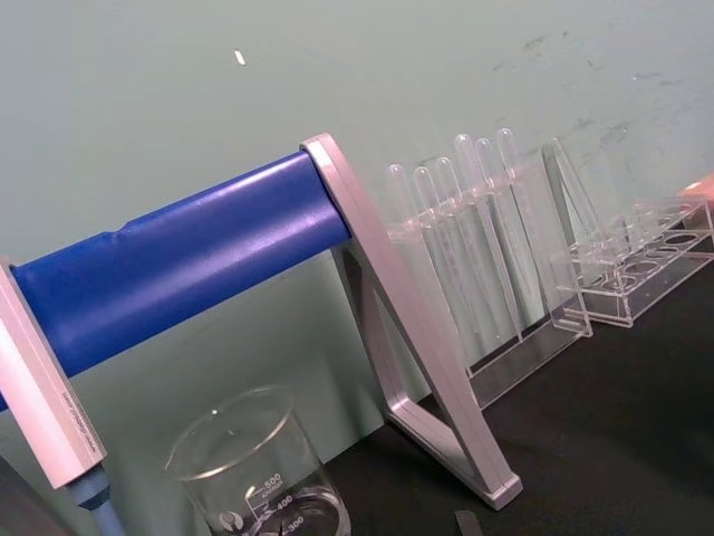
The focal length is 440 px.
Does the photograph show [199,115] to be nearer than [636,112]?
Yes

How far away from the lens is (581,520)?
0.319 metres

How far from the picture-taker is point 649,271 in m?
0.549

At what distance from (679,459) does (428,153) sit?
0.364 metres

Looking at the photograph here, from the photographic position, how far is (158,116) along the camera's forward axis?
0.398m

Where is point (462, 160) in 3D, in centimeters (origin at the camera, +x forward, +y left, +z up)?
(50.9, -12.0, 11.7)

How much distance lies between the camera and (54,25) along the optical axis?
1.188 ft

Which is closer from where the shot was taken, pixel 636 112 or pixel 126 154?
pixel 126 154

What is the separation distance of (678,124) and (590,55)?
21.6 centimetres

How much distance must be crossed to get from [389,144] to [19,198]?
35.1 centimetres

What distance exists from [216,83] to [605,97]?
20.48 inches

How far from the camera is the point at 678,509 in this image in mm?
305

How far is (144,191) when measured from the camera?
400 mm

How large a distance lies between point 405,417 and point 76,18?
0.472 metres

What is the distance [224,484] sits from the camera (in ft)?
1.024

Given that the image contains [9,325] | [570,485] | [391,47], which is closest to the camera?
[9,325]

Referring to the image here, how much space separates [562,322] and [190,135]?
0.458 m

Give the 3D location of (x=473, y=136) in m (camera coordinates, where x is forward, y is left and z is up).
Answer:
(0.523, -0.137, 0.149)

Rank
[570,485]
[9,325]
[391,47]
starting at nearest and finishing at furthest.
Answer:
[9,325]
[570,485]
[391,47]

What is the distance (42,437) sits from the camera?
22.1 centimetres

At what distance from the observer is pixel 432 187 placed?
49.3 cm

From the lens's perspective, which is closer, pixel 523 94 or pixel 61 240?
pixel 61 240

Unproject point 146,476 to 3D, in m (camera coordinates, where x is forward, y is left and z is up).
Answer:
(0.407, 0.198, -0.201)
